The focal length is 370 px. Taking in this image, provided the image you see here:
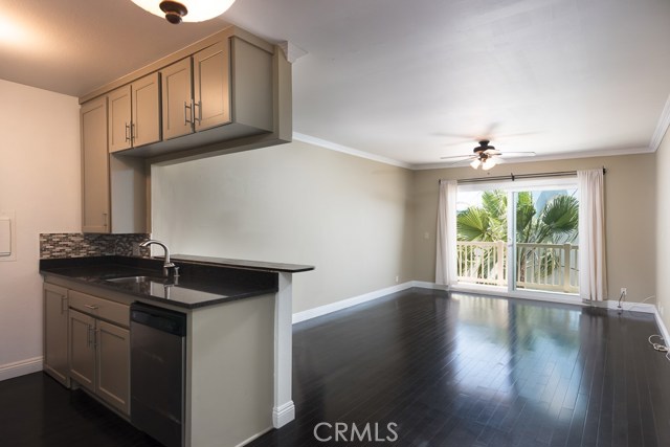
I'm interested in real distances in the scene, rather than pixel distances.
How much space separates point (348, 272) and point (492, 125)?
2.94m

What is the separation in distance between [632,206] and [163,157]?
257 inches

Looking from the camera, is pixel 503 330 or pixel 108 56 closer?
pixel 108 56

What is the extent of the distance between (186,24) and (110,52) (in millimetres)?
763

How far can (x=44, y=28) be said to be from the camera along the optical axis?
2207 mm

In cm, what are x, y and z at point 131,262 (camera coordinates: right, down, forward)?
(-190, 36, 345)

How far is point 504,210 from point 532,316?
2.42 meters

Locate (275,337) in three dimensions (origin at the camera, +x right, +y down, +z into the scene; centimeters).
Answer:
(-39, 75, 241)

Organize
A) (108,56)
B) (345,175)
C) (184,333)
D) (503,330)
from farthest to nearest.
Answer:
(345,175) → (503,330) → (108,56) → (184,333)

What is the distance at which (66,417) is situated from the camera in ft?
8.21

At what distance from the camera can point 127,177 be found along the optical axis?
10.8 feet

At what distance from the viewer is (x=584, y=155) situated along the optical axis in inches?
236

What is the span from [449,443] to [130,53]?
3301 millimetres

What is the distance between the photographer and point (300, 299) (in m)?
4.90

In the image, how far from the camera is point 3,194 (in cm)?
305

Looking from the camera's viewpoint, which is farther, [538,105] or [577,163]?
[577,163]

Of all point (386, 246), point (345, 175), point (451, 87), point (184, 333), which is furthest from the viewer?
point (386, 246)

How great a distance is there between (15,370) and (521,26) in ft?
15.1

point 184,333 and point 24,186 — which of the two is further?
point 24,186

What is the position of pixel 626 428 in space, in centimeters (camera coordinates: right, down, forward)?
(192, 135, 243)

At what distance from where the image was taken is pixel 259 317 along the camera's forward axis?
2346 millimetres

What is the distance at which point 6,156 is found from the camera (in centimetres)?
307

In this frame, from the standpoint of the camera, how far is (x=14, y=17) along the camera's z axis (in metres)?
2.08
